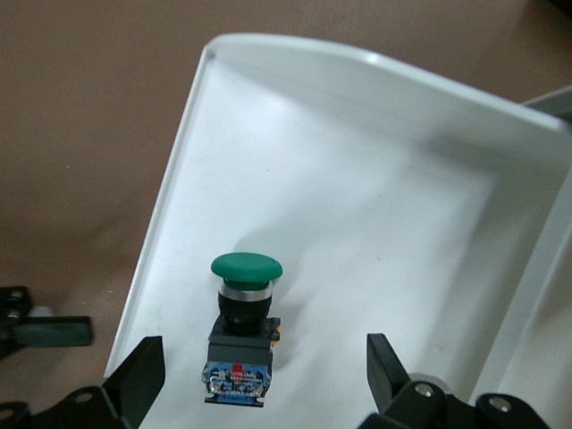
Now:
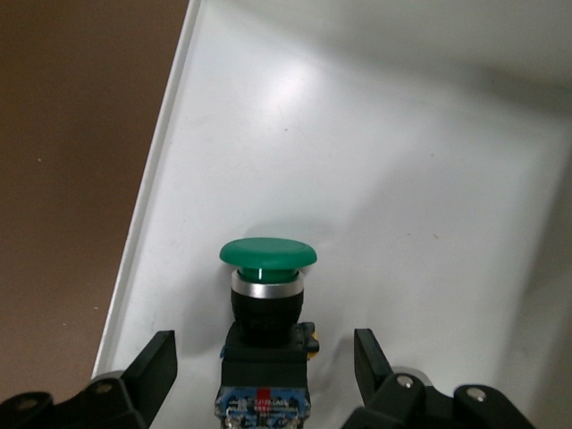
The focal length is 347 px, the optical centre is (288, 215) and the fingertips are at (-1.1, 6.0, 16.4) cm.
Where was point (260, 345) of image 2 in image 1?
[236, 333]
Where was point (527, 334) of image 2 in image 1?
[443, 336]
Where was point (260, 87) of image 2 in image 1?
[249, 135]
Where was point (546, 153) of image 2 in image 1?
[469, 198]
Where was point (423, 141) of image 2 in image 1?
[374, 185]
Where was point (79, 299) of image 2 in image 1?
[99, 285]
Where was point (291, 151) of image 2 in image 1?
[271, 187]
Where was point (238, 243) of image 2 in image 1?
[224, 258]
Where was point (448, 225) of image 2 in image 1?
[388, 250]
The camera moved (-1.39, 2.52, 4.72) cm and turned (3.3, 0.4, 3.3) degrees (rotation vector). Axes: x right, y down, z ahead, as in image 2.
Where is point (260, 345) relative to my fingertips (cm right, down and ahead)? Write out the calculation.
In image 1: (236, 333)
Lens distortion: small
With the camera's turn undone = (236, 333) rotated by (-3.3, -0.4, -3.3) degrees = (240, 359)
Disparity in x = 240 − 260 = -20 px
Pixels from centre = 240 − 288 = -48 px
Depth = (focal length × move right − pixels from centre × move ahead) / disparity = (347 × (-1.39) − (-48) × 4.72) / (-20) = (-482.33 − (-226.56)) / (-20) = -255.77 / (-20) = 12.8 cm
Right of the camera = (x − centre x) × depth / focal length = (260 − 288) × 12.8 / 347 = -1.0 cm
Down from the camera = (y − centre y) × depth / focal length = (345 − 215) × 12.8 / 347 = 4.8 cm
From the fingertips = (right, down, depth) − fingertips = (-1.0, 4.8, 12.8) − (-1.1, 6.0, 16.4) = (0.1, -1.2, -3.6) cm
Between the fingers? maybe
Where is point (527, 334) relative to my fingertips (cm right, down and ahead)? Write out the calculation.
In image 1: (443, 336)
Lens distortion: small
With the camera's turn undone = (443, 336) rotated by (-3.3, -0.4, -3.3) degrees = (451, 349)
Disparity in x = 451 − 527 = -76 px
Pixels from centre = 451 − 288 = 163 px
Depth = (focal length × move right − pixels from centre × move ahead) / disparity = (347 × (-1.39) − 163 × 4.72) / (-76) = (-482.33 − 769.36) / (-76) = -1251.69 / (-76) = 16.5 cm
Right of the camera ≈ 11.6 cm
Down from the camera ≈ 5.7 cm
From the fingertips = (right, down, depth) − fingertips = (11.6, 5.7, 16.5) − (-1.1, 6.0, 16.4) = (12.7, -0.3, 0.1) cm
Between the fingers? no
